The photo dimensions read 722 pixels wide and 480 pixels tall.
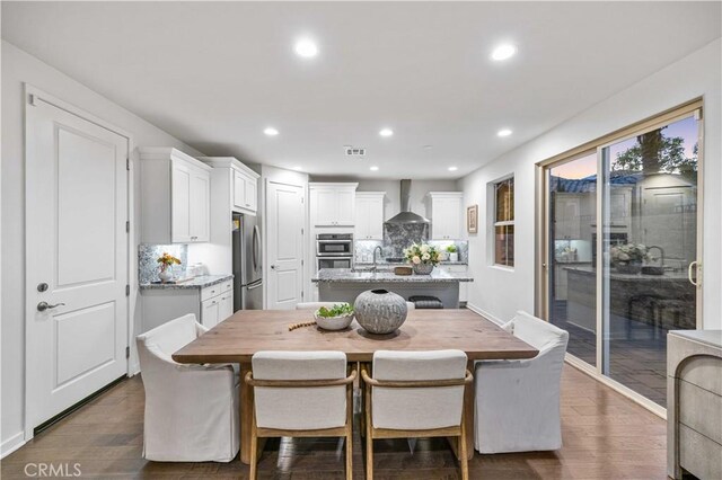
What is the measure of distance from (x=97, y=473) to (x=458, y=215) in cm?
633

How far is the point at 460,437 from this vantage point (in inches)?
71.5

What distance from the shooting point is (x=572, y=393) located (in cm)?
295

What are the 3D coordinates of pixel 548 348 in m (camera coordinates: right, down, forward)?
(1.09, 0.63, 1.99)

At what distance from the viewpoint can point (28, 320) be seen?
7.35 feet

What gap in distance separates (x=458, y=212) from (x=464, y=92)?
14.0ft

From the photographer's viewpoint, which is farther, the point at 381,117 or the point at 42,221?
the point at 381,117

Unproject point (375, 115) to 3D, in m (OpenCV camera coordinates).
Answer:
(0.14, -1.23, 3.37)

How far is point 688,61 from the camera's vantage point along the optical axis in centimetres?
228

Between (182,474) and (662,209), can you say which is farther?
(662,209)

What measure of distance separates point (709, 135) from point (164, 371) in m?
3.62

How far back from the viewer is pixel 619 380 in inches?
119

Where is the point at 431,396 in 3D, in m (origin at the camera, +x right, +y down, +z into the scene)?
(0.35, 0.78, 1.70)

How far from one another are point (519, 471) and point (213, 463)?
179cm

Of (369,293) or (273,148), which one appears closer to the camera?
(369,293)

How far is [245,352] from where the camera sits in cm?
182

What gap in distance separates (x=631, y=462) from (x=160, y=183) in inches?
172

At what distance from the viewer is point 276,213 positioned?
5715 millimetres

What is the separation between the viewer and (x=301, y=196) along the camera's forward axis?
6191mm

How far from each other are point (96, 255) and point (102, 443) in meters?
1.43

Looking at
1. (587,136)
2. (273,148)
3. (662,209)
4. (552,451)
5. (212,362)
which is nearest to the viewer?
(212,362)

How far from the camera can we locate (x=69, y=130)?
2559 millimetres

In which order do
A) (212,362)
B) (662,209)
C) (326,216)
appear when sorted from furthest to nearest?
(326,216)
(662,209)
(212,362)
